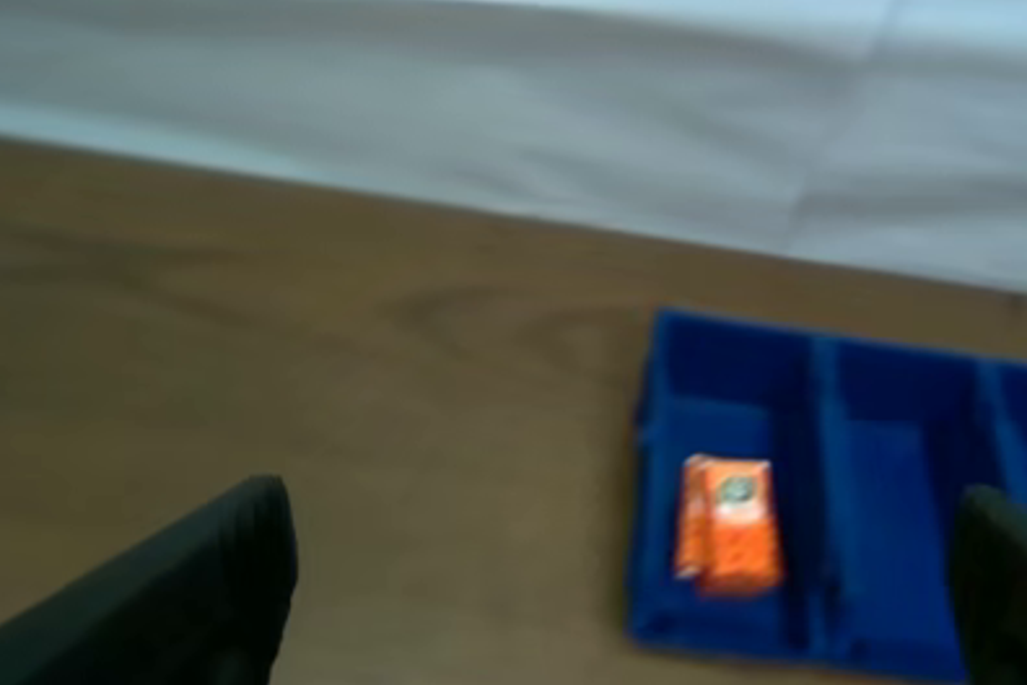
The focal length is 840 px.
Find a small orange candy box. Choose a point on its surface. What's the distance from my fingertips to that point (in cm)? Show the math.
Where the fingertips would meet: at (607, 537), depth ≈ 9.6 cm
Small orange candy box: at (730, 556), depth ≈ 43.8 cm
Forward = object depth − fingertip depth = 43.8 − 9.6 = 34.2 cm
Right of the fingertips ≈ 6.5 cm
Down from the fingertips ≈ 13.7 cm
Total distance = √(forward² + right² + down²) = √(34.2² + 6.5² + 13.7²) = 37.4 cm
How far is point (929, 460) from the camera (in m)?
0.535
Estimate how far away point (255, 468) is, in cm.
47.8
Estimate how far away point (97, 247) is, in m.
0.563
